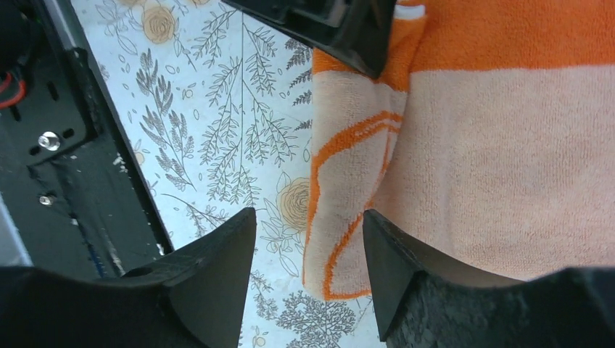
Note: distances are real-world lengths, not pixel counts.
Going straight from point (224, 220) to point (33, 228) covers seventeen centimetres.
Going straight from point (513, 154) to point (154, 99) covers twenty-five centimetres.
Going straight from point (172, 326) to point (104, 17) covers twenty-seven centimetres.
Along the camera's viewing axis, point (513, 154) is nineteen centimetres out.
